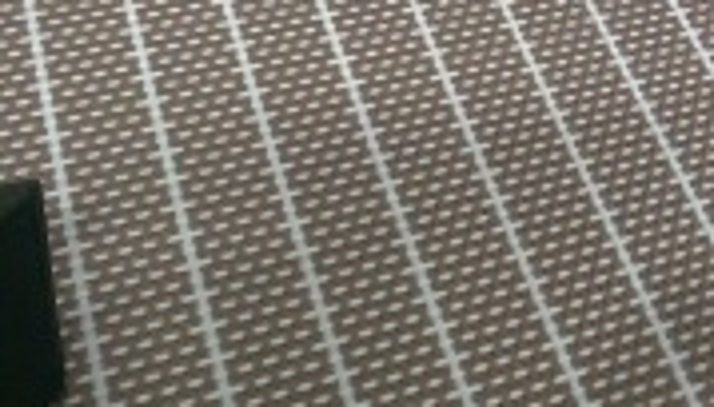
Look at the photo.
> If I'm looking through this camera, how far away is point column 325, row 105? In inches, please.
4.5 inches
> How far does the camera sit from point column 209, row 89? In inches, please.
4.5 inches
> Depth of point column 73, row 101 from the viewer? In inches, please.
4.5 inches
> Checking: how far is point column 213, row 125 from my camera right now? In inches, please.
4.4 inches
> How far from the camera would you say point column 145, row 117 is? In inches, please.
4.4 inches
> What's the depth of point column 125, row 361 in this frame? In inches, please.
3.9 inches
